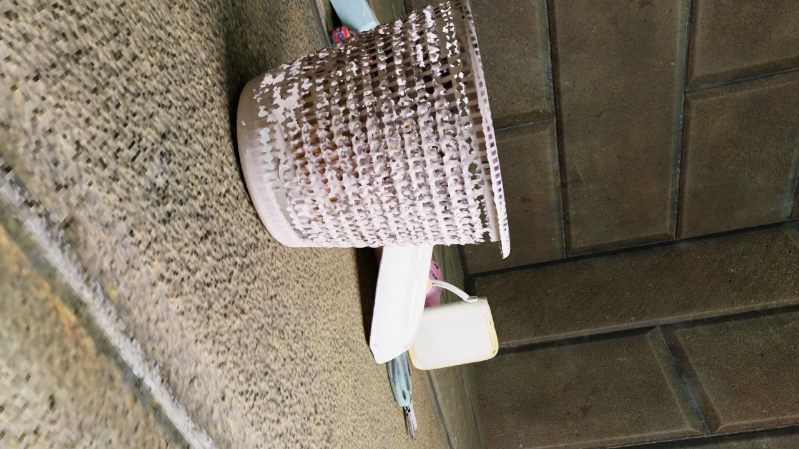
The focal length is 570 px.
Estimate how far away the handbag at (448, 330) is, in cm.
104.5
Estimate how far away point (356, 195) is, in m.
0.713
